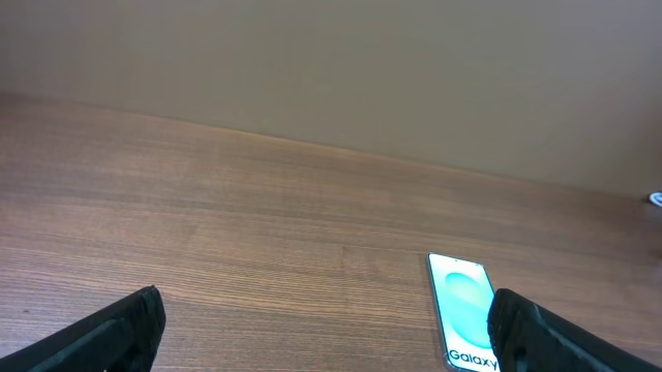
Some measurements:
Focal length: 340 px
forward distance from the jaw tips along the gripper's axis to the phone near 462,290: 200 mm
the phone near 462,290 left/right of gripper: right
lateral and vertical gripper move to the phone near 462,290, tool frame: 140 mm right; 183 mm down
